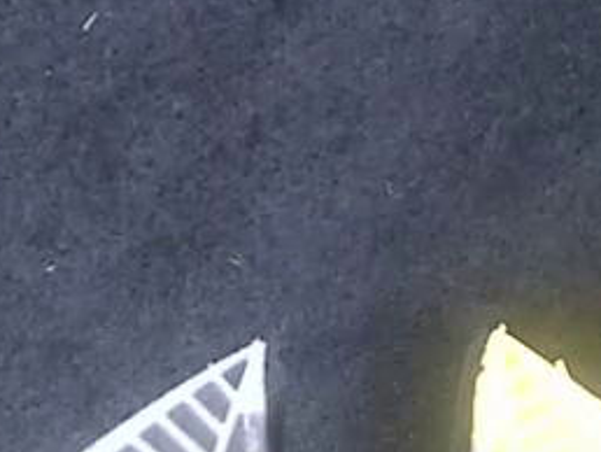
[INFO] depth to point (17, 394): 15.9 centimeters
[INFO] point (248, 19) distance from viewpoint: 15.7 centimeters
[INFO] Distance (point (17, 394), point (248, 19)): 6.4 centimeters
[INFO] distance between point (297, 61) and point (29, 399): 6.3 centimeters
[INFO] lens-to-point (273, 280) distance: 15.7 centimeters
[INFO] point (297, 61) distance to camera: 15.6 centimeters
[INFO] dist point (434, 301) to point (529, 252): 1.6 centimeters
